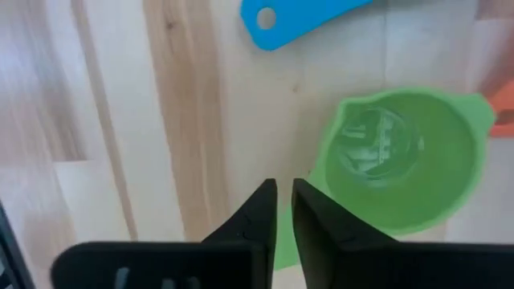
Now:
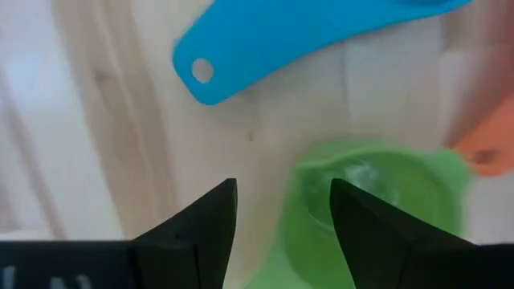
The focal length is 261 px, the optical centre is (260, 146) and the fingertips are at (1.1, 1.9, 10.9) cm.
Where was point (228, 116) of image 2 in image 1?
[277, 66]
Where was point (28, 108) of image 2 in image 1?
[104, 53]
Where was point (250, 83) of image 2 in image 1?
[307, 31]
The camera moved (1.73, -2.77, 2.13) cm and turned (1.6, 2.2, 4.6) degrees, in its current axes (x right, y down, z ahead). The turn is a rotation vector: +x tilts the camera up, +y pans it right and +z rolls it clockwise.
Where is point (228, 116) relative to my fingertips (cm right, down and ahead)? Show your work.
Same point in image 1: (277, 66)
Lens distortion: small
Corrected for the turn = (277, 66) rotated by (-1.6, -2.2, -4.6) degrees = (261, 73)
Disparity in y = 73 - 116 = -43 px
Pixels from centre = 73 - 146 = -73 px
Depth = (focal length * move down - pixels from centre * move ahead) / disparity = (261 * (-2.77) - (-73) * 2.13) / (-43) = (-722.97 - (-155.49)) / (-43) = -567.48 / (-43) = 13.2 cm
Right of the camera = (x - centre x) * depth / focal length = (228 - 260) * 13.2 / 261 = -1.6 cm
Down from the camera = (y - centre y) * depth / focal length = (116 - 146) * 13.2 / 261 = -1.5 cm
Offset = (right, down, depth) - fingertips = (-1.6, -1.5, 13.2) - (1.1, 1.9, 10.9) = (-2.7, -3.4, 2.3) cm
Would closing now pinch that exact spot? no
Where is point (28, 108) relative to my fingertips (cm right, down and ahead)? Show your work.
Same point in image 1: (104, 53)
Lens distortion: small
Corrected for the turn = (104, 53) rotated by (-1.6, -2.2, -4.6) degrees = (85, 72)
Disparity in x = 85 - 28 = 57 px
Pixels from centre = 85 - 260 = -175 px
Depth = (focal length * move right - pixels from centre * move ahead) / disparity = (261 * 1.73 - (-175) * 2.13) / 57 = (451.53 - (-372.75)) / 57 = 824.28 / 57 = 14.5 cm
Right of the camera: about -13.1 cm
Down from the camera: about -2.1 cm
Offset = (right, down, depth) - fingertips = (-13.1, -2.1, 14.5) - (1.1, 1.9, 10.9) = (-14.2, -4.0, 3.6) cm
Would closing now pinch that exact spot? no
